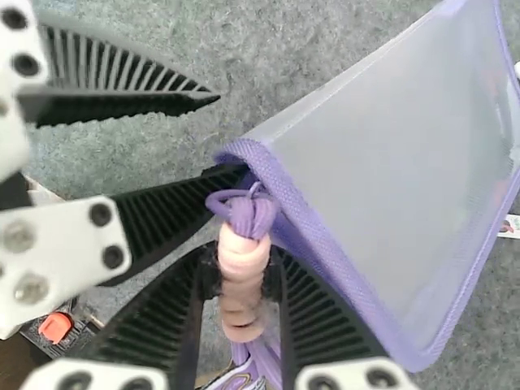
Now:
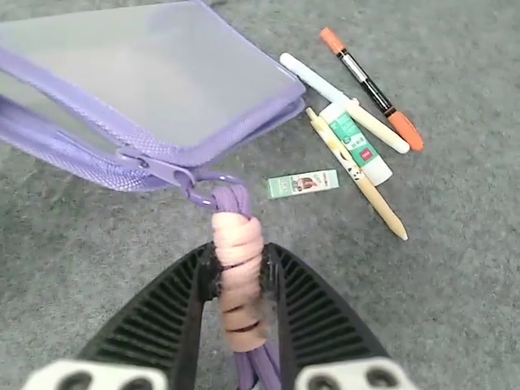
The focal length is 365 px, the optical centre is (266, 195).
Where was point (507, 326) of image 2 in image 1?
out of view
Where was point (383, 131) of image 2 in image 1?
out of view
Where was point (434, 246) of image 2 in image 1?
out of view
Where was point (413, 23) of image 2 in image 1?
out of view
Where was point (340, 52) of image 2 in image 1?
out of view
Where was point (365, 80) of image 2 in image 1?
out of view
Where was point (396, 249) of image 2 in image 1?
out of view
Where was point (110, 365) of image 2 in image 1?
on the gripper
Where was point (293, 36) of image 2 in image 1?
out of view
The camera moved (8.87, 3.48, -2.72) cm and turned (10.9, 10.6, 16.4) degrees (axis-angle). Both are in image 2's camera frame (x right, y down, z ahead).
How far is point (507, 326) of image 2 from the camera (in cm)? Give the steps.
Same point in image 1: out of view, so can't triangulate
Depth by eye ≈ 32.2 cm
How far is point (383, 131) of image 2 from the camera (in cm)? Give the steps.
Same point in image 1: out of view, so can't triangulate
Depth by eye ≈ 32.1 cm
